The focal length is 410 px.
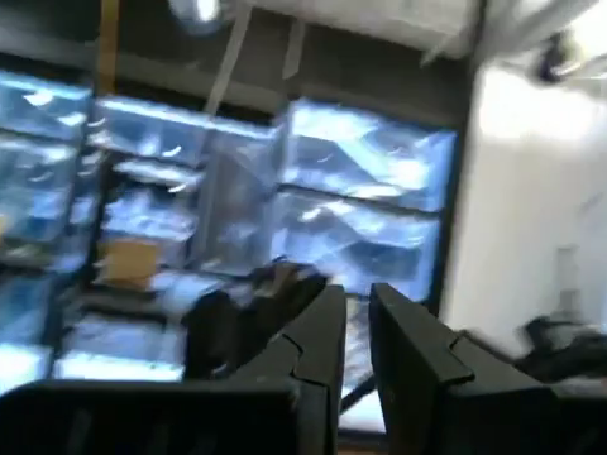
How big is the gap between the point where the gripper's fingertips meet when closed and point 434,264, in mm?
2431

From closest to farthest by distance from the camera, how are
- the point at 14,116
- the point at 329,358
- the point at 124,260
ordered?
the point at 329,358 → the point at 124,260 → the point at 14,116

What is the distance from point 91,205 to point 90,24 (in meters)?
0.97

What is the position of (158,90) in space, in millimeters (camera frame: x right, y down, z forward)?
(-799, -759, 2303)

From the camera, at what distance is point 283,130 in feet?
7.81

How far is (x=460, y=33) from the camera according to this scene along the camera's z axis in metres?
2.31

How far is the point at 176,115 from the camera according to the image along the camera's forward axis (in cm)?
227.9

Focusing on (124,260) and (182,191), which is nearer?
(124,260)

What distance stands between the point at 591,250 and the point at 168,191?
2507 millimetres

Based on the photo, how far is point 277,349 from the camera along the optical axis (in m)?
0.07

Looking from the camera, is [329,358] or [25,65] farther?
[25,65]

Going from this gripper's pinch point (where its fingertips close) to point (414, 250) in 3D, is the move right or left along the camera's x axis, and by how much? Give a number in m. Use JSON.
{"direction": "right", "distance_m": 0.646}

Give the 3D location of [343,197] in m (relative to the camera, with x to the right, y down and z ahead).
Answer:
(0.236, -0.173, 2.395)

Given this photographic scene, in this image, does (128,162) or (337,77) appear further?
(337,77)

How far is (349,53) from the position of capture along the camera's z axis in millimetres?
2434

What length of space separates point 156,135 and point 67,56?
604 mm

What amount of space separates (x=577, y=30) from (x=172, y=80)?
7.444ft

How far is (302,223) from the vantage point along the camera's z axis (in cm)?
236.6

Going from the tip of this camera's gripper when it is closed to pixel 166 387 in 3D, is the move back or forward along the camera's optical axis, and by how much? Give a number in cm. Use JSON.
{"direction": "back", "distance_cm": 7.4}

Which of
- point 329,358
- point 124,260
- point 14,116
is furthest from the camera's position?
point 14,116

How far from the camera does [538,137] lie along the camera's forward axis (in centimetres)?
243.3

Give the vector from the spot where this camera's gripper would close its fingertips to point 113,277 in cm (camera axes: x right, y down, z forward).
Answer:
(-61.0, 13.7, 119.4)

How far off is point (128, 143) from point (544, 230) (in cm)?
245.8

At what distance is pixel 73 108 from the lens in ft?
7.24

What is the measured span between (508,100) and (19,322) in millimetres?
3011

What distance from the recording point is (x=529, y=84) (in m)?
2.44

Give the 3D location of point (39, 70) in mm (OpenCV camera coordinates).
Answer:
(-1378, -824, 2193)
